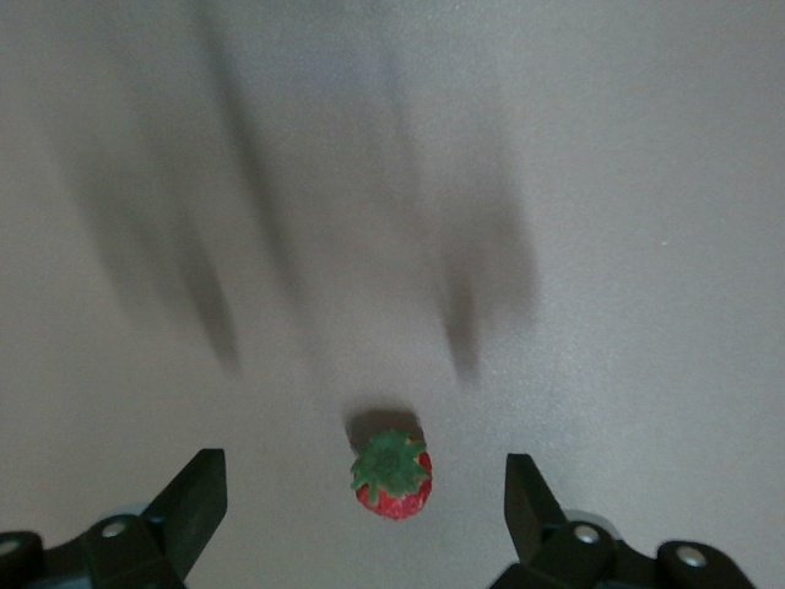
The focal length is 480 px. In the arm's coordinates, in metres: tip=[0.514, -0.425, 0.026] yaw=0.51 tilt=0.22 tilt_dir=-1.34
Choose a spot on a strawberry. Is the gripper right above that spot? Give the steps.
Strawberry: pixel (390, 471)
Spot straight below the gripper: (375, 429)
Offset right in the picture: about 0.007 m
Offset up in the picture: about -0.012 m
Picture right, in the arm's axes = (cos(yaw), sin(yaw)) = (cos(0.51), sin(0.51)) = (0.873, 0.488)
Picture up, in the arm's axes = (-sin(yaw), cos(yaw)) = (-0.488, 0.873)
Move = offset right * picture right + offset up * picture up = 0.007 * (0.873, 0.488) + (-0.012) * (-0.488, 0.873) = (0.012, -0.007) m
New position = tip + move = (0.514, -0.425) + (0.012, -0.007) = (0.526, -0.432) m
Distance to move = sqrt(0.012^2 + (-0.007)^2) = 0.014 m
Lined up (within 0.02 m)? 0.014 < 0.02, so yes
